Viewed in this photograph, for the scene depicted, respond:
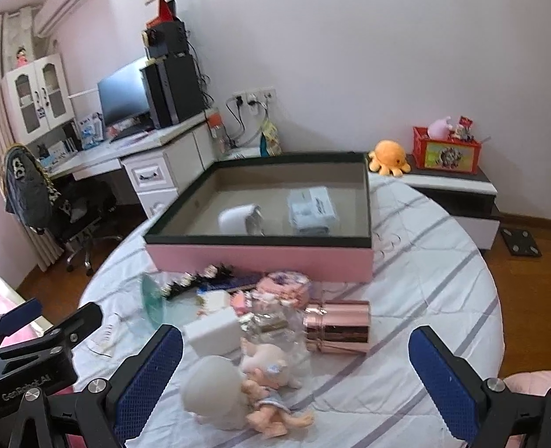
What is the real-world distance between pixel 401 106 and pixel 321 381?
4.562 feet

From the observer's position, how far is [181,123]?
126.1 centimetres

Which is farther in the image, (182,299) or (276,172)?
(276,172)

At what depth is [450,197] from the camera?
1016 mm

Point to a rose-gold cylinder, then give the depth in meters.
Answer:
(336, 326), 0.195 meters

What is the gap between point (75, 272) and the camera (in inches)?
64.25

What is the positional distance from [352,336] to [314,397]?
0.058m

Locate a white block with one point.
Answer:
[215, 333]

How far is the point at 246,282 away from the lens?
0.949ft

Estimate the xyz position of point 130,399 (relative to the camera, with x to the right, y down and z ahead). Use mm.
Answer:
(-46, 52, 61)

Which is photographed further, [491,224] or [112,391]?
[491,224]

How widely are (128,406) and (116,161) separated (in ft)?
4.722

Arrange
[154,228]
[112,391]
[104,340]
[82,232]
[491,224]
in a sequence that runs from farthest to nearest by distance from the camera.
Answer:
1. [82,232]
2. [491,224]
3. [154,228]
4. [104,340]
5. [112,391]

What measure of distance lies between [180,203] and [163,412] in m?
0.299

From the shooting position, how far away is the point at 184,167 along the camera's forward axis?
127.0cm

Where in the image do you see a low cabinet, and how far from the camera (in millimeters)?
(453, 188), 983 millimeters

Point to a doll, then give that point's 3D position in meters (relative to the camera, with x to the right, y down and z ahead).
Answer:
(273, 395), at (-0.004, 0.122, 0.167)

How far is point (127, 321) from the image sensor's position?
274 millimetres

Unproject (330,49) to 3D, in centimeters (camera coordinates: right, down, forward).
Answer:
(25.4, -88.8, 113.7)

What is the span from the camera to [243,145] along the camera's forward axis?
5.145ft

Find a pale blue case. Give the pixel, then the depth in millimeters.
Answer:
(313, 211), 335 millimeters

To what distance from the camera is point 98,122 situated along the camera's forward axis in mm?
1730
